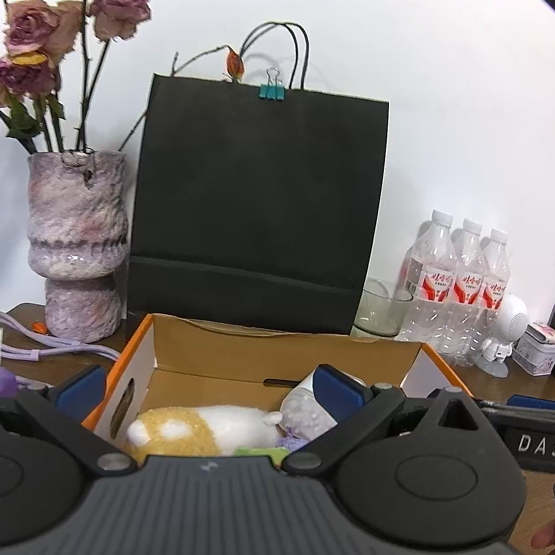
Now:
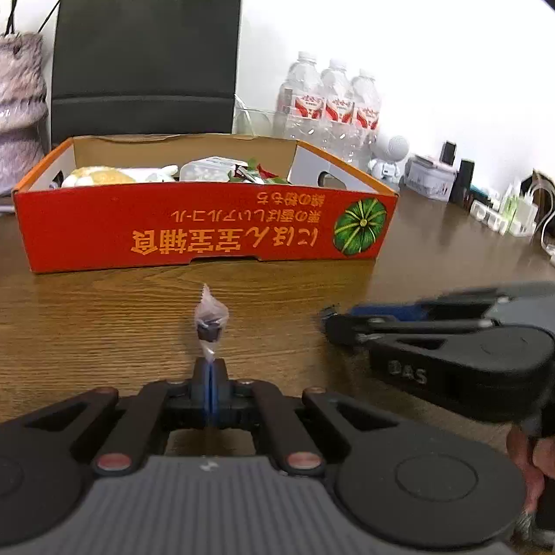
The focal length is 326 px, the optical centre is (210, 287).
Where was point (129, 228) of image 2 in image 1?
hidden
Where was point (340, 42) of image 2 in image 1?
[475, 193]
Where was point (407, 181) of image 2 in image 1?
[514, 354]
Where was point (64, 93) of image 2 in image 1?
[147, 249]
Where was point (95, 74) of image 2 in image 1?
[189, 233]
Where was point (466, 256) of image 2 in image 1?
out of view
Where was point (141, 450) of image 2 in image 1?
on the gripper
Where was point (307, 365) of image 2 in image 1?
out of view
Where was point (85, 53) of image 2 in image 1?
[177, 199]
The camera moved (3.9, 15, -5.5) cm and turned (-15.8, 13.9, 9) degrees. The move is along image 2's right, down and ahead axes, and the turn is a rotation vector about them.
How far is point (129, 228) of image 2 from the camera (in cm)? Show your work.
Same point in image 1: hidden, so can't triangulate
Depth ≈ 22.9 cm
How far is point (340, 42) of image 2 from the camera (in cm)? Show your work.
Same point in image 1: (475, 193)
Lens distortion: too large to triangulate
Depth ≈ 43.6 cm
